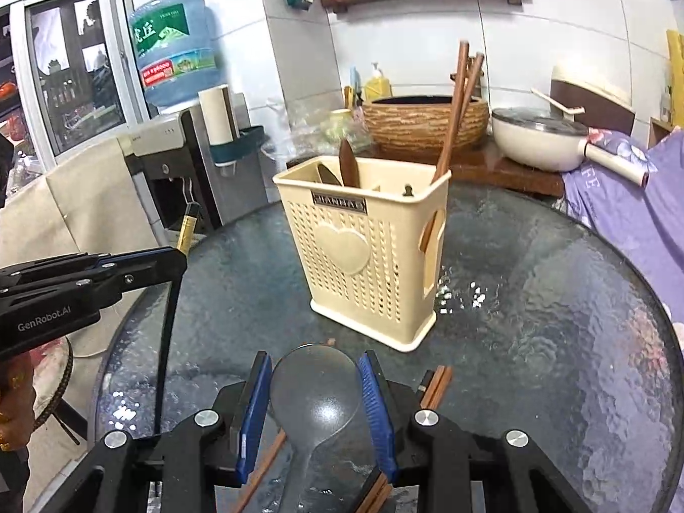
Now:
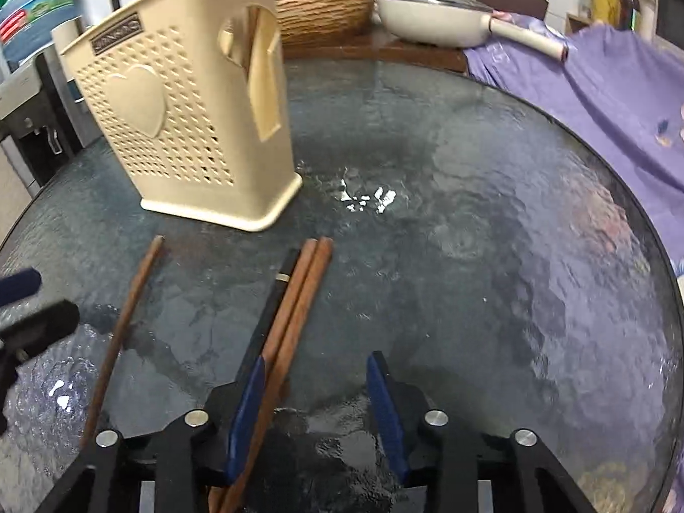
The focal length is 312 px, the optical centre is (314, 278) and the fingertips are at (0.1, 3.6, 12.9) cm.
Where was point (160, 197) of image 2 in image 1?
[331, 306]
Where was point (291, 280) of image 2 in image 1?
[427, 392]
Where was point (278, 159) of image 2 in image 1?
[427, 305]
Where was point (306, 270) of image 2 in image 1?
[436, 386]
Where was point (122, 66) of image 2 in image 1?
[338, 223]
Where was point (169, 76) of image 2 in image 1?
[378, 248]
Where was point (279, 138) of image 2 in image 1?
[432, 292]
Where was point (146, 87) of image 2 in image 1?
[356, 246]
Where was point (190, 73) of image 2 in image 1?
[394, 254]
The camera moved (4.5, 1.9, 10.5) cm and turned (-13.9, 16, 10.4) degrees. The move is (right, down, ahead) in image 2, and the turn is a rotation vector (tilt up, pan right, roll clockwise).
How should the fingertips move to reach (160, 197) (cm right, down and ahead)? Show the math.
In image 1: (331, 306)
Lens distortion: too large to triangulate
Estimated depth ≈ 21.6 cm
Right of the camera ≈ -12.0 cm
Down from the camera ≈ -6.3 cm
From the fingertips = (right, down, depth) - fingertips = (-12.0, -6.3, 21.6) - (0.1, 3.6, 12.9) = (-12.1, -9.9, 8.7) cm
Between the fingers? no
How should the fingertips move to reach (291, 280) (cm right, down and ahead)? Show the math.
In image 1: (427, 392)
Lens distortion: too large to triangulate
Estimated depth ≈ 16.3 cm
Right of the camera = (x - centre x) · depth / focal length = (291 - 314) · 16.3 / 312 = -1.2 cm
Down from the camera = (y - centre y) · depth / focal length = (280 - 278) · 16.3 / 312 = 0.1 cm
From the fingertips = (right, down, depth) - fingertips = (-1.2, 0.1, 16.3) - (0.1, 3.6, 12.9) = (-1.3, -3.5, 3.4) cm
Between the fingers? no
